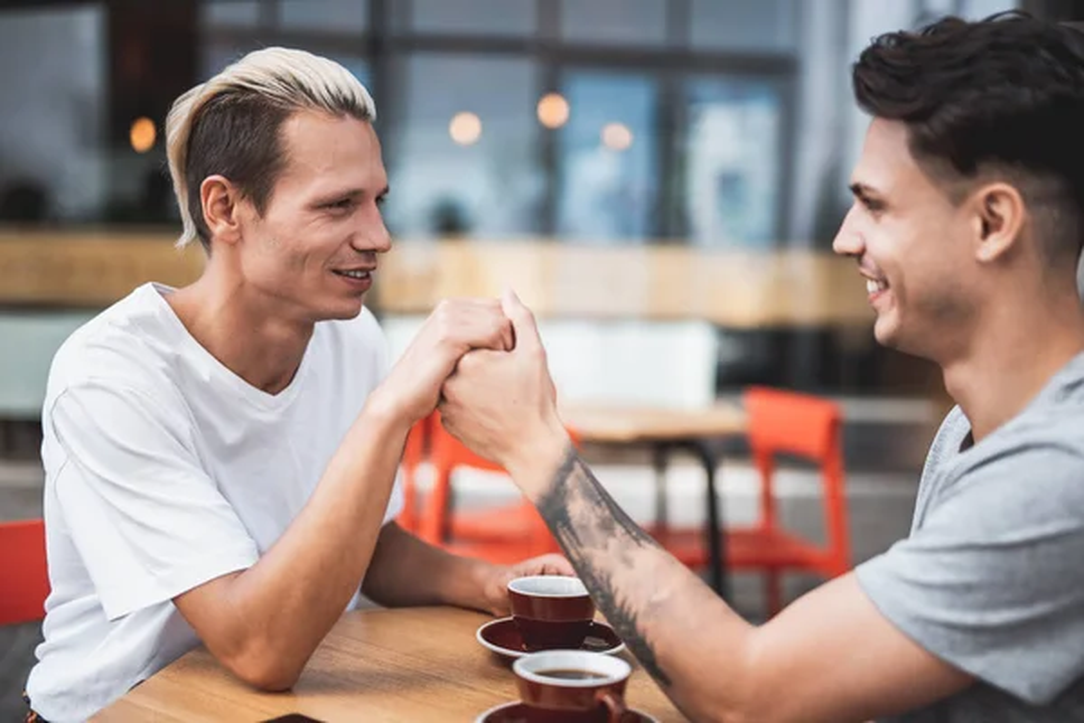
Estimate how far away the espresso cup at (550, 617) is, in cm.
138.6
